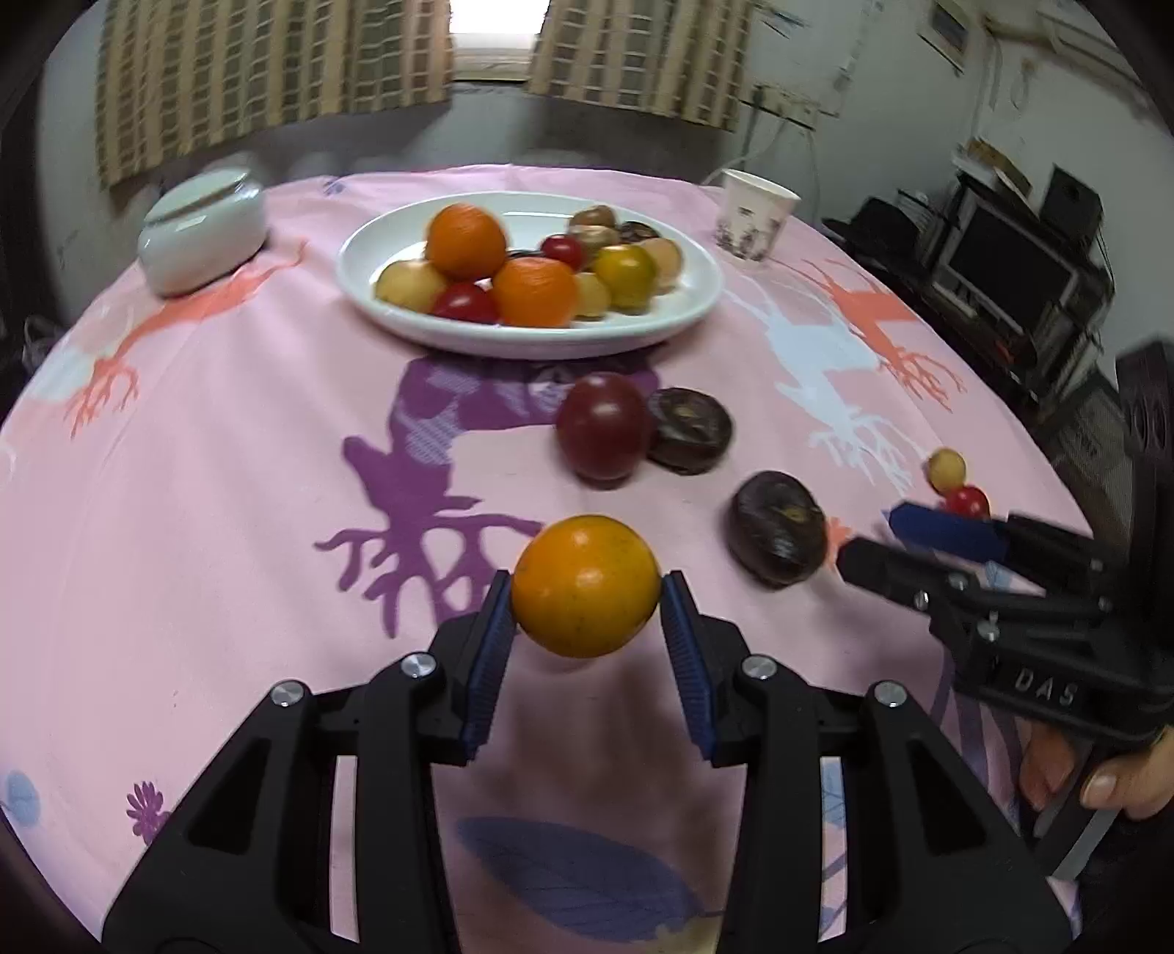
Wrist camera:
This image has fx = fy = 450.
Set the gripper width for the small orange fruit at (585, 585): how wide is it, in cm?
3.5 cm.
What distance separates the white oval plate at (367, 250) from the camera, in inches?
10.2 in.
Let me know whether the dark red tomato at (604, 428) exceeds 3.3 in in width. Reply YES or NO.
NO.
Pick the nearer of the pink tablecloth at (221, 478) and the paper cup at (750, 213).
The pink tablecloth.
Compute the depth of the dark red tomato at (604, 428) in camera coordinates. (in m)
0.162 m.
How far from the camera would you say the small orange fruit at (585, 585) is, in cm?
10.0 cm.
